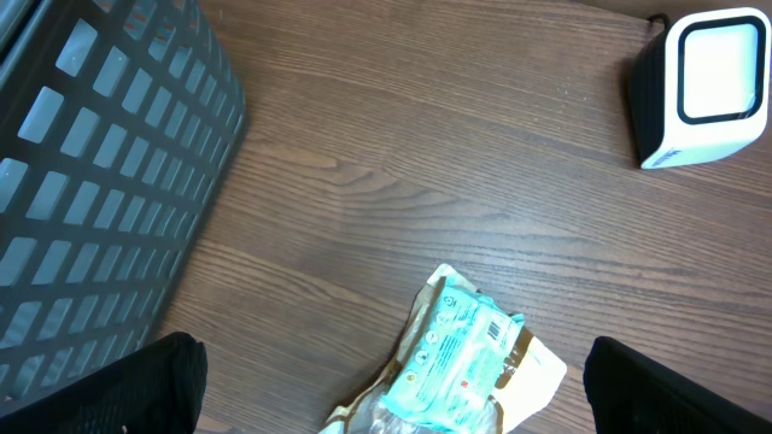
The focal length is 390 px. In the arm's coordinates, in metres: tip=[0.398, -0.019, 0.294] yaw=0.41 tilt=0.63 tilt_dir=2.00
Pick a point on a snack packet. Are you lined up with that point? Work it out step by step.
Snack packet: pixel (473, 374)
Spot straight below the gripper: (390, 304)
Offset right in the image ≈ 0.071 m
Offset up in the image ≈ -0.055 m
Image right, in the arm's axes = (cos(yaw), sin(yaw)) = (cos(0.41), sin(0.41)) = (0.917, 0.399)
Image up, in the arm's axes = (-sin(yaw), cos(yaw)) = (-0.399, 0.917)
Move = offset right × image right + offset up × image up = 0.071 × (0.917, 0.399) + (-0.055) × (-0.399, 0.917) = (0.087, -0.022) m
Target = tip + move = (0.398, -0.019) + (0.087, -0.022) = (0.485, -0.041) m
Distance to move = √(0.087² + (-0.022)²) = 0.090 m
Lined up (within 0.02 m)? 0.090 ≥ 0.02, so no
